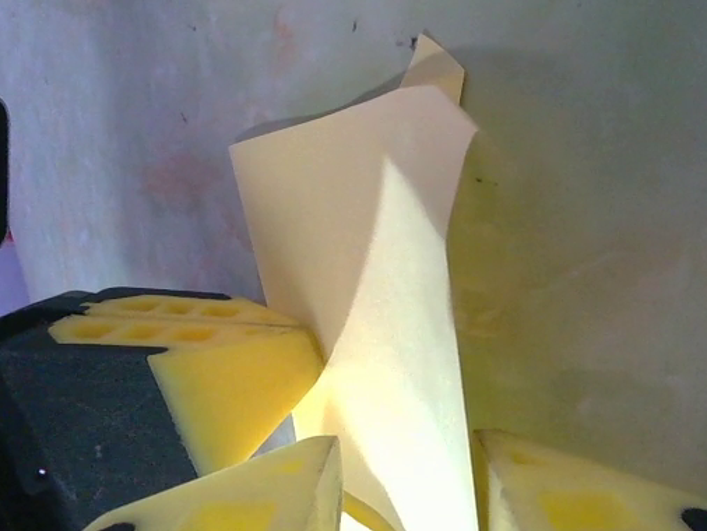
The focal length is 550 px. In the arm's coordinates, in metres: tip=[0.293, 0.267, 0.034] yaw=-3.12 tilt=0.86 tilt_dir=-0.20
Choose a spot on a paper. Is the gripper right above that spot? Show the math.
Paper: at (345, 190)
Going straight down, the gripper lands at: (484, 410)
Offset right in the image ~ -0.037 m
Offset up in the image ~ 0.040 m
Image right, in the arm's axes = (cos(yaw), sin(yaw)) = (cos(-3.12), sin(-3.12)) = (-1.000, -0.022)
Image up, in the arm's axes = (-sin(yaw), cos(yaw)) = (0.022, -1.000)
Move = offset right * image right + offset up * image up = -0.037 * (-1.000, -0.022) + 0.040 * (0.022, -1.000) = (0.038, -0.039) m
Target = tip + move = (0.293, 0.267) + (0.038, -0.039) = (0.331, 0.228) m
Length of the move = sqrt(0.038**2 + (-0.039)**2) = 0.054 m
Lined up (within 0.02 m)? 0.054 >= 0.02, so no
